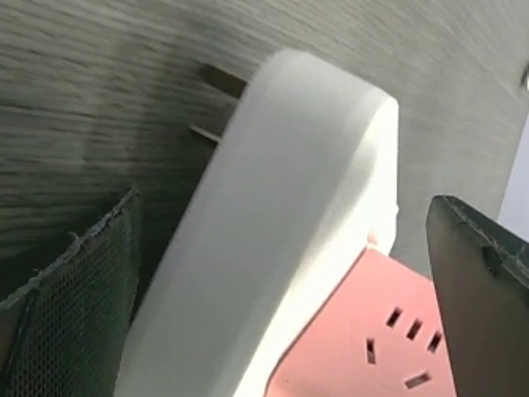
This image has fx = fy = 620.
On which side of the pink outlet cube @ column 381, row 377 do the gripper's jaws appear in the photo, left or right? -> left
To bring the pink outlet cube @ column 381, row 377 to the white triangular plate @ column 271, row 252, is the motion to the right or to the left in the image? -> left
Which way does the pink outlet cube @ column 381, row 377 have to go in the picture to reach the white triangular plate @ column 271, row 252? Up or down? -> up
